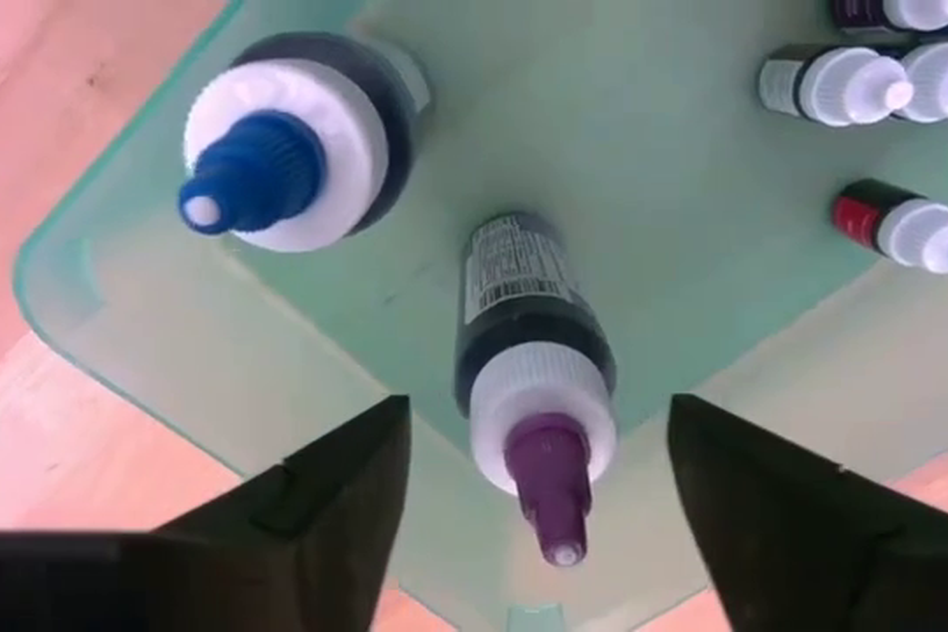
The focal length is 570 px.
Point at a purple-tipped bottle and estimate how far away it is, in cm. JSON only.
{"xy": [531, 395], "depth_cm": 9.9}
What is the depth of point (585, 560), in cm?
25.7
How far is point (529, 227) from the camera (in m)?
0.172
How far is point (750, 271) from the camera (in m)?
0.198
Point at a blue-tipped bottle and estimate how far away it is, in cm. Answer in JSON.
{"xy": [281, 141], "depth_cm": 7.2}
